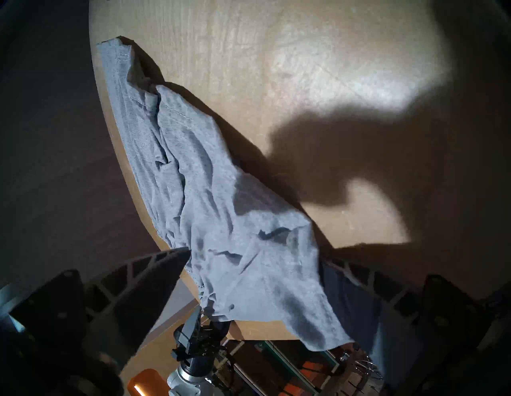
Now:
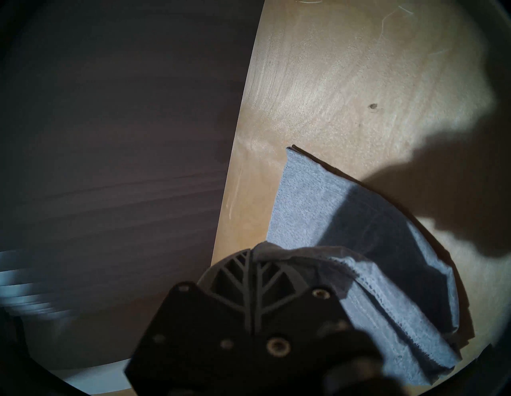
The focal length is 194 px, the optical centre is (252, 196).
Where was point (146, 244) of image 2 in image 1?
[90, 216]
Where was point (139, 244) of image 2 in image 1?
[83, 217]
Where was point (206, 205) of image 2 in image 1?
hidden
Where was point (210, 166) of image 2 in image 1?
hidden
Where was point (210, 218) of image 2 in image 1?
hidden
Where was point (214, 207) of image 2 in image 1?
hidden
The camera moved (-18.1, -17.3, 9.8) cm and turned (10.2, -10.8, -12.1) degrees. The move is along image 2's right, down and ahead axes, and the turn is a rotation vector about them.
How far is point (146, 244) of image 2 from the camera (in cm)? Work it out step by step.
Same point in image 1: (90, 216)
Lens distortion: too large to triangulate
Depth ≈ 126.0 cm
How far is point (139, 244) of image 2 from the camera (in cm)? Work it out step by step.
Same point in image 1: (83, 217)
Lens distortion: too large to triangulate
Depth ≈ 122.4 cm
